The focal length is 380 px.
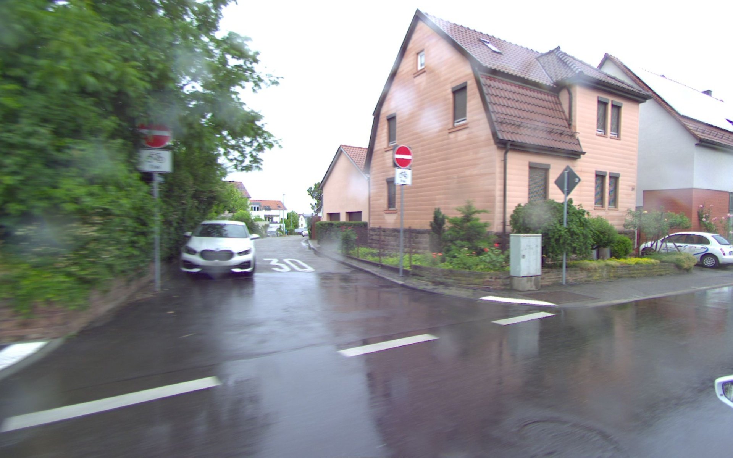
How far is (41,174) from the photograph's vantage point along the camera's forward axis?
5.00 meters

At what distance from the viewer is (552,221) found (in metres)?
9.88

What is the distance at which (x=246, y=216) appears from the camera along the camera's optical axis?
34.3 metres

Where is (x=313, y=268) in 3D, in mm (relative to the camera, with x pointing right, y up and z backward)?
(-1768, -1128, -11878)

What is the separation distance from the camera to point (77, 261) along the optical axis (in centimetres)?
511

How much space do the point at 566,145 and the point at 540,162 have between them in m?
1.50

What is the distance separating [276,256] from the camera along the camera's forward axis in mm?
14972

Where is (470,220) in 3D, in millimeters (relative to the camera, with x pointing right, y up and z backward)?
(2864, 322, -10604)

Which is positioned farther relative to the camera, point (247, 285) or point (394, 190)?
point (394, 190)

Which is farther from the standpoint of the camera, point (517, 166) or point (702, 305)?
point (702, 305)

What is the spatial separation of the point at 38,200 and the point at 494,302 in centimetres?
850

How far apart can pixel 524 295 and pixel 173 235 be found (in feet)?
31.4

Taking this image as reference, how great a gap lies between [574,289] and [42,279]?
10.2m

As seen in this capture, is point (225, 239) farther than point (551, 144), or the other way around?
point (551, 144)

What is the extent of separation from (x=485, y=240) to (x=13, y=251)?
9.51 meters

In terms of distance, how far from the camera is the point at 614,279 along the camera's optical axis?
11.1 meters

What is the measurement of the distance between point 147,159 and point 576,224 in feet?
34.5

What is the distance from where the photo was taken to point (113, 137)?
19.0 ft

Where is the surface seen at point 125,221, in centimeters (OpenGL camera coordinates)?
(-427, 17, -658)

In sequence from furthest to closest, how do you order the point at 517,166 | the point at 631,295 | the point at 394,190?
1. the point at 394,190
2. the point at 517,166
3. the point at 631,295

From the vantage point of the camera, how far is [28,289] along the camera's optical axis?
456 centimetres

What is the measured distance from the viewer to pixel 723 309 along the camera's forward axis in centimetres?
1896

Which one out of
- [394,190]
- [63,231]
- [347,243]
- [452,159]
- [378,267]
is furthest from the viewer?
[394,190]
